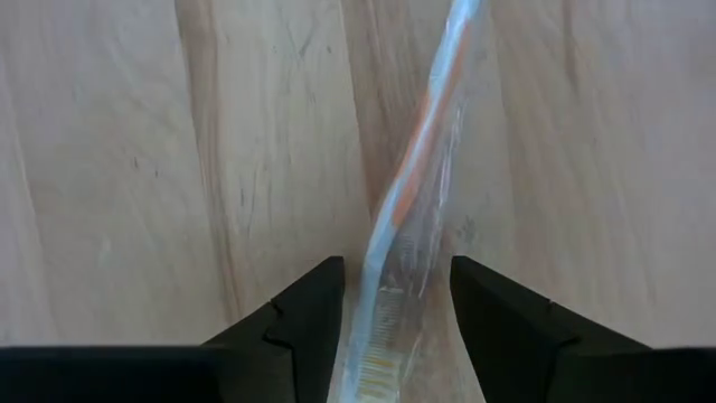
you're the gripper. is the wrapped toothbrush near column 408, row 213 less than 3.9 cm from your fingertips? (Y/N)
Y

